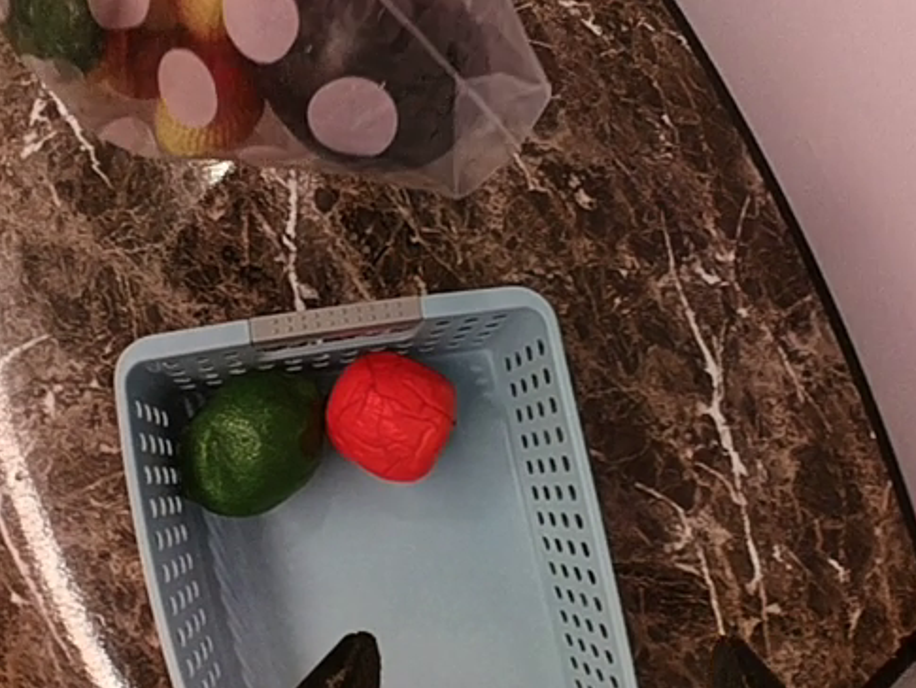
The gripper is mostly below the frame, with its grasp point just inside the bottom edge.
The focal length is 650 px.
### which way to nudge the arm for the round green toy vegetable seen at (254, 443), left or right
Left

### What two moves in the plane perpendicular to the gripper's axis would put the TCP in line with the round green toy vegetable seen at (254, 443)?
Left by 5.2in / down by 2.8in

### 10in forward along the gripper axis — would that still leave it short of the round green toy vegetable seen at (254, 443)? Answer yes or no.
No

